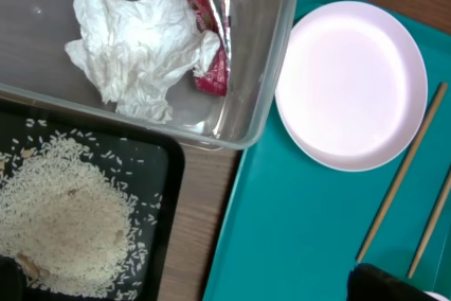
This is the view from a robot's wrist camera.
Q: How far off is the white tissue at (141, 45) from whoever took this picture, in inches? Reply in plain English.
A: 12.9 in from the camera.
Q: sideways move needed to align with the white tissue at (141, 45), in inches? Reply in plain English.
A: Probably 1.7 in to the left.
